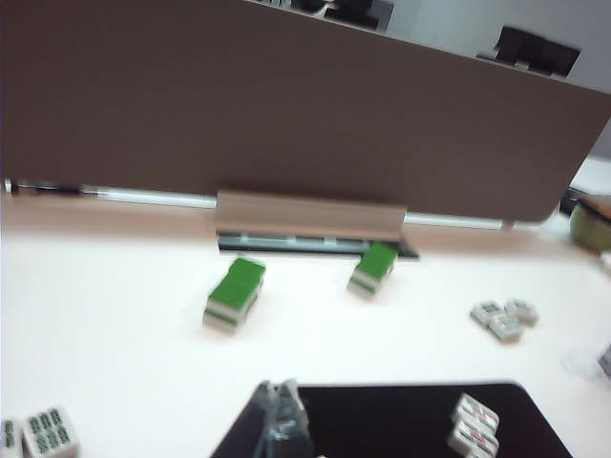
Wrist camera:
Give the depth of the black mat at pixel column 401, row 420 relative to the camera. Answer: 19.1 inches
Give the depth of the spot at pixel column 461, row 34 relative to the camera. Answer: 158.6 inches
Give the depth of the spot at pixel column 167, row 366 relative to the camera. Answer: 18.6 inches
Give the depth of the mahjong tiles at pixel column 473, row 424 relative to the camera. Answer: 18.8 inches
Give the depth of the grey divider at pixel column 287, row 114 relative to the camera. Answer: 27.6 inches
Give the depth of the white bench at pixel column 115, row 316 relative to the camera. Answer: 20.3 inches
